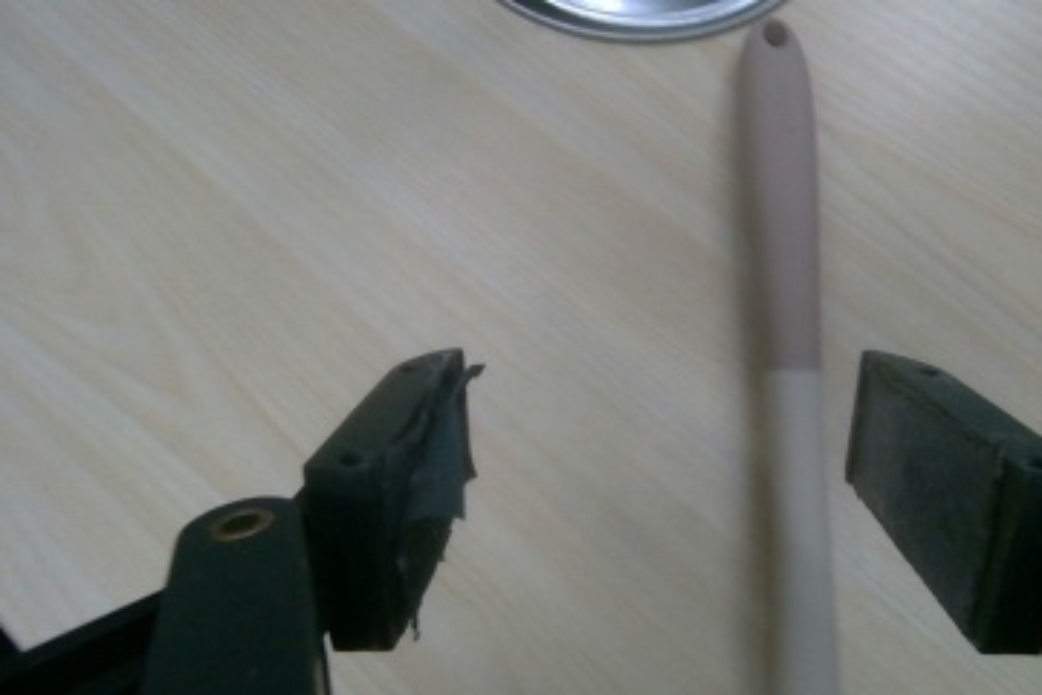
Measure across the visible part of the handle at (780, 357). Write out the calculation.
Physical size ~ 1.6 cm
Endpoints: (759, 359), (820, 356)
Size in the image = sqrt((820 - 759)**2 + (359 - 356)**2) = 61 px
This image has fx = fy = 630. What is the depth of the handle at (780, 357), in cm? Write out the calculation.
Depth = focal length * physical size / size in the image = 630 * 1.6 / 61 = 16.5 cm
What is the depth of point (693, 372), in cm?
17.9
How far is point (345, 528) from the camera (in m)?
0.07
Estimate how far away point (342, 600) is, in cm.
6.8
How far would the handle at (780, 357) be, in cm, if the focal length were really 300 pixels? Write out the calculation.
Depth = focal length * physical size / size in the image = 300 * 1.6 / 61 = 7.9 cm
